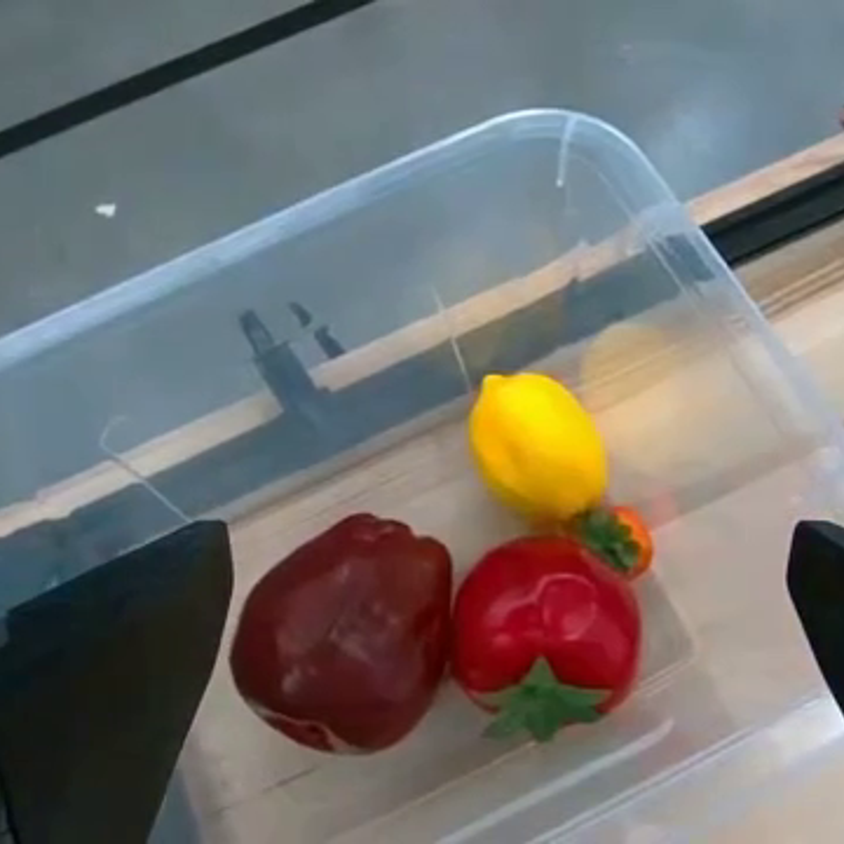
Any idea how far the red pepper at (545, 627) is from the yellow lemon at (535, 441)? Reply in plain English.
Answer:
The red pepper and the yellow lemon are 7.4 cm apart.
Judging by the image, how wide do you think the dark red apple is? Reply in plain English.
Answer:
A gripper closing on the dark red apple needs an opening of about 7.5 cm.
what is distance of the red pepper to the camera
Reply in plain English.
Answer:
The red pepper sits 25.7 cm from the camera.
